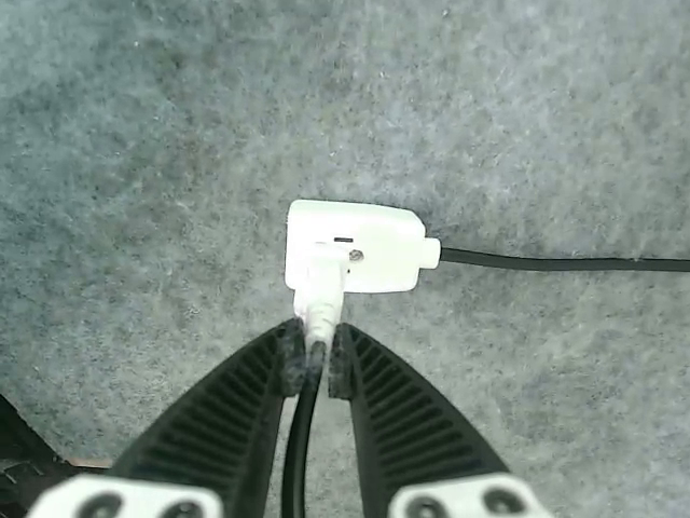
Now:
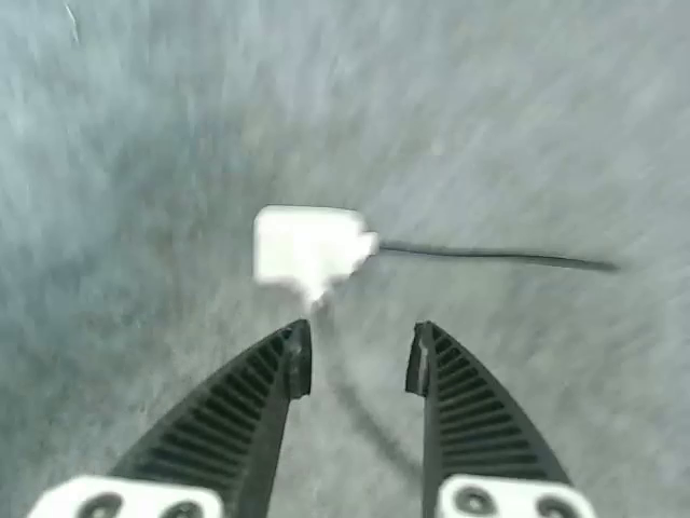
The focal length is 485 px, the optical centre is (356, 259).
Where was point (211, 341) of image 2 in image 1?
[240, 214]
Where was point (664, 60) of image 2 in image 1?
out of view
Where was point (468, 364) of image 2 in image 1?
on the gripper
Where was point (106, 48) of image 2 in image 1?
out of view
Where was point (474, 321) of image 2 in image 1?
[614, 217]
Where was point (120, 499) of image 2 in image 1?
on the gripper
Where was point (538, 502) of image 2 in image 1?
on the gripper
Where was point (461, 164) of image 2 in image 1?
out of view
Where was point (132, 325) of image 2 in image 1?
[134, 183]
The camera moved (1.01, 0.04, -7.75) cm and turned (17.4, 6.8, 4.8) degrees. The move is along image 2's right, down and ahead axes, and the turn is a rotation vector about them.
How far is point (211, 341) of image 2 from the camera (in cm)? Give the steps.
Match in image 1: (240, 214)
Lens distortion: small
Corrected for the turn = (240, 214) rotated by (-17.4, -6.8, -4.8) degrees = (176, 377)
Disparity in y = 377 - 341 = 36 px
Pixels from centre = 377 - 259 = 118 px
Depth = (focal length * move down - pixels from centre * move ahead) / disparity = (485 * 0.04 - 118 * (-7.75)) / 36 = (19.4 - (-914.5)) / 36 = 933.9 / 36 = 25.9 cm
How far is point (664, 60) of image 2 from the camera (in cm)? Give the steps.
Match in image 1: out of view, so can't triangulate
Estimated depth: about 26.2 cm
